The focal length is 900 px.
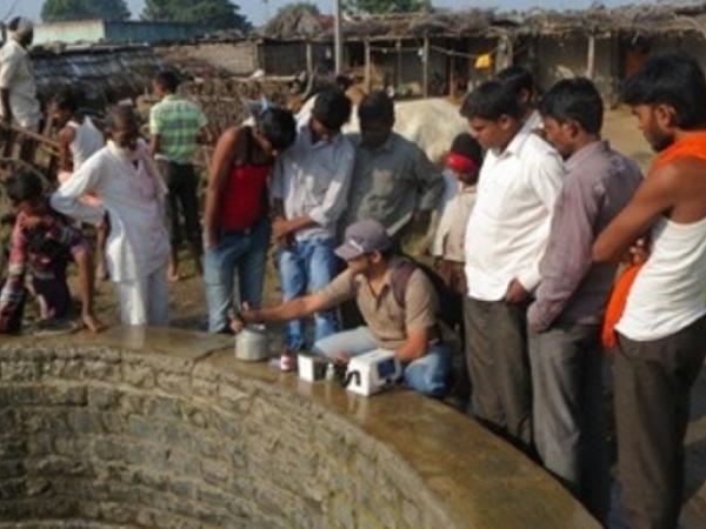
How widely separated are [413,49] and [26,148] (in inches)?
619

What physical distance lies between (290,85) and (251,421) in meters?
9.48

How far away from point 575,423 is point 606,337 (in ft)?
1.34

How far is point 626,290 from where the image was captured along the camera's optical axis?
3.26 m

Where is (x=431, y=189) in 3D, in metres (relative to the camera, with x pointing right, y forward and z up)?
(0.42, 4.82, 0.40)

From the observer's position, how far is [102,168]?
188 inches

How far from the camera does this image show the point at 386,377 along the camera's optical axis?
159 inches

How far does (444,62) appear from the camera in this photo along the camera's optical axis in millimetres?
23942

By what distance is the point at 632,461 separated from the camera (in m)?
3.35

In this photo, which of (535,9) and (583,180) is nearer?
(583,180)

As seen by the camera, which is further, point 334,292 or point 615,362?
point 334,292

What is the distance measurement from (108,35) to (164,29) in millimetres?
2619

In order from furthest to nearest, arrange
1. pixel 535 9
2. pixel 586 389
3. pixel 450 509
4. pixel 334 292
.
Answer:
pixel 535 9 > pixel 334 292 > pixel 586 389 > pixel 450 509

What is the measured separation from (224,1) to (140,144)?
63.1 m

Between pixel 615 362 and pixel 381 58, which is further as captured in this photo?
pixel 381 58

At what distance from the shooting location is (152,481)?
4.97 meters

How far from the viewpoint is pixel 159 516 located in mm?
5027

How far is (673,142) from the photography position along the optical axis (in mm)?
3120

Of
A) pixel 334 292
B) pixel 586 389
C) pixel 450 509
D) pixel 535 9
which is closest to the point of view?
pixel 450 509

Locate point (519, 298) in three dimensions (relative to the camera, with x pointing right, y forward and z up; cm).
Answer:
(69, 372, -14)

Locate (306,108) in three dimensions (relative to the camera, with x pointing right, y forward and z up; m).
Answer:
(-0.29, 5.54, 0.96)

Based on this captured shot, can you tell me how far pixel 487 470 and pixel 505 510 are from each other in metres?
0.28

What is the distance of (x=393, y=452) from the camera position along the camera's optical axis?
3484 mm
